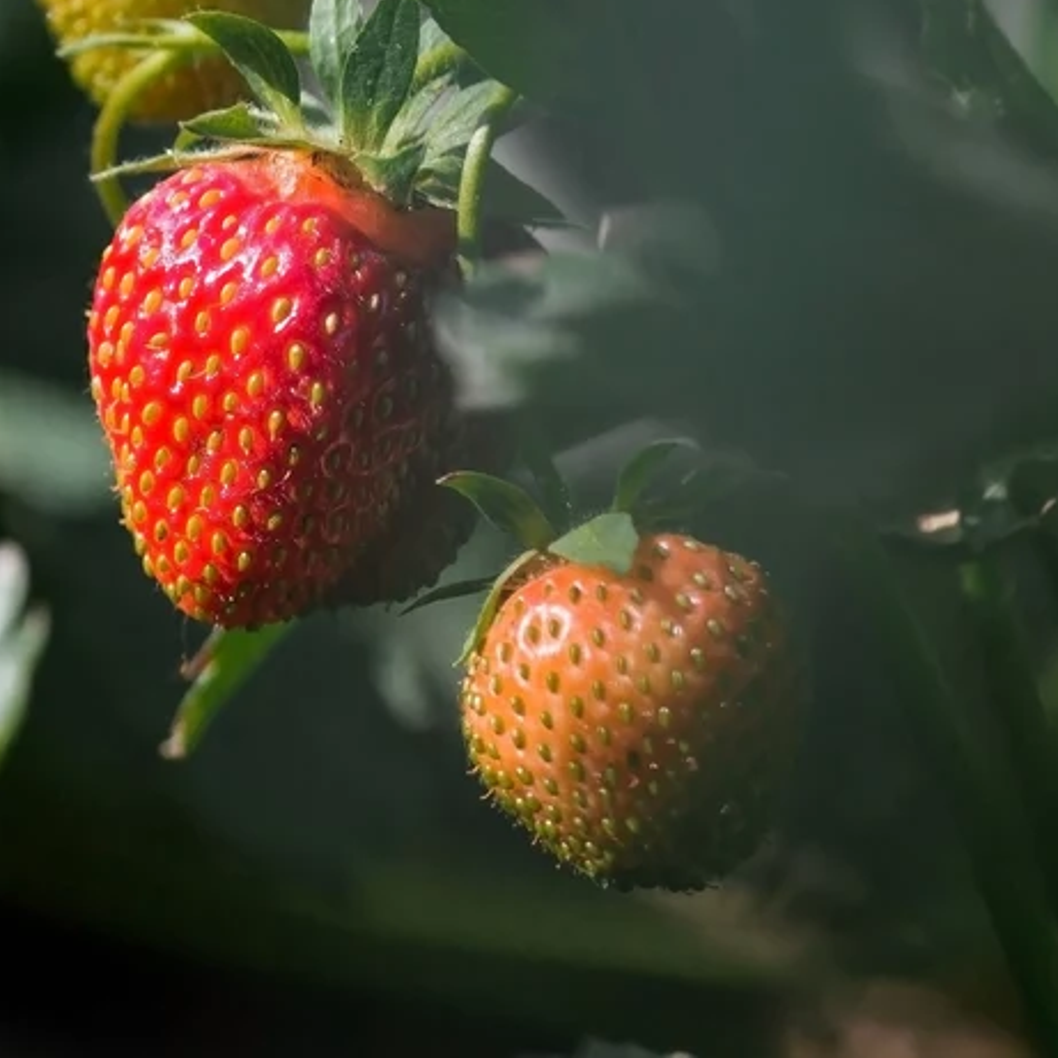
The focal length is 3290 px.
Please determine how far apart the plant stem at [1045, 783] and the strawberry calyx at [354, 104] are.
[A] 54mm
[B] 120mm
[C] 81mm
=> C
